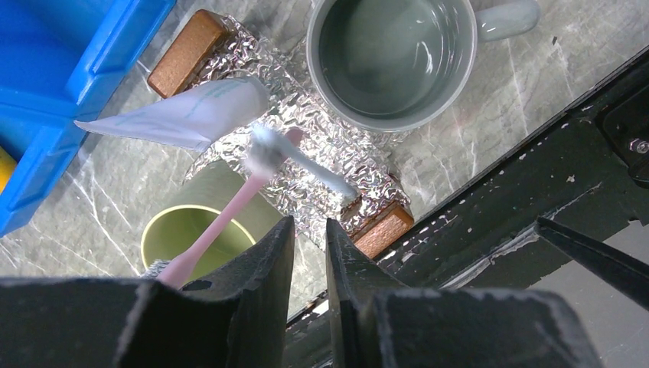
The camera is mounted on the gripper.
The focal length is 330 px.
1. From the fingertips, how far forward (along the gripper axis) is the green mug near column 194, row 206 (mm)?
45 millimeters
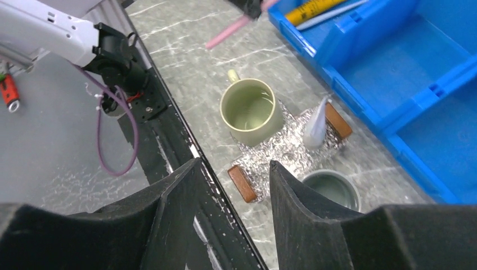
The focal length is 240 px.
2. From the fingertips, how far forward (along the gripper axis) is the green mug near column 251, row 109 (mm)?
258 millimeters
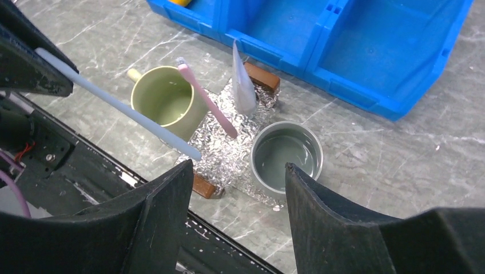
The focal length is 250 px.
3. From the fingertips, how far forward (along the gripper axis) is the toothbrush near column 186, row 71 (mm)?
116 millimeters
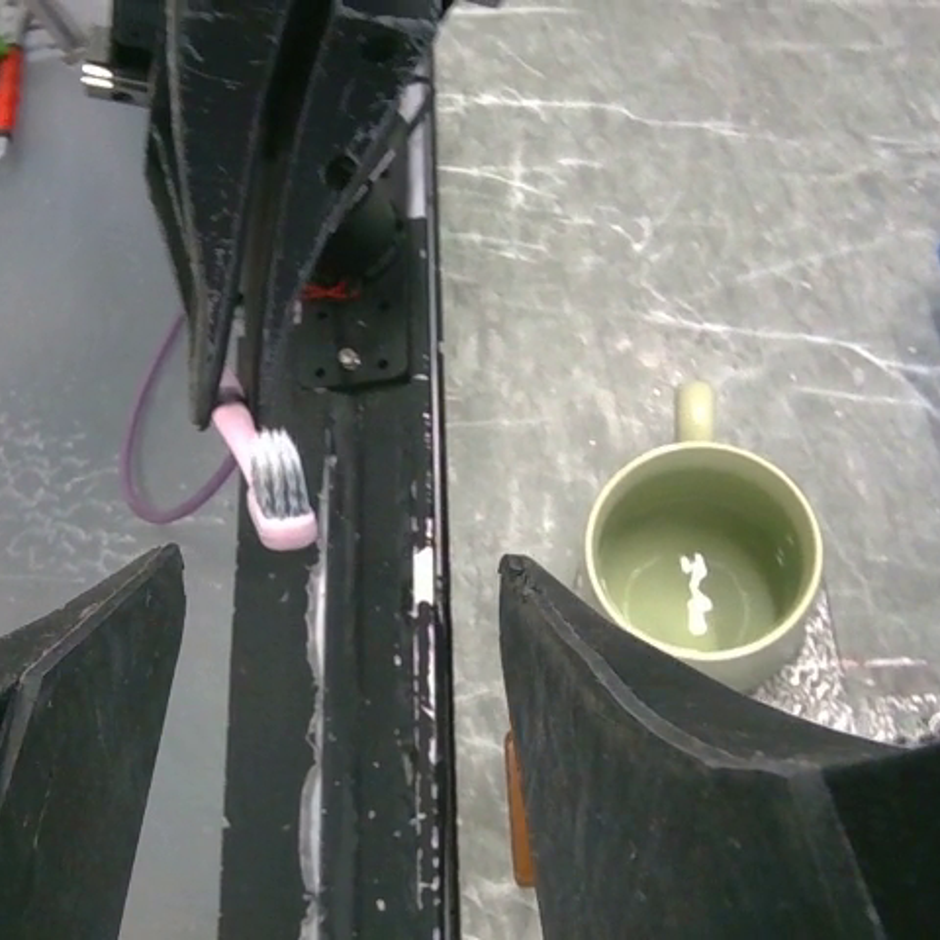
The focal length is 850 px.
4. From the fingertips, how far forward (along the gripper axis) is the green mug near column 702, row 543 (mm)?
161 millimeters
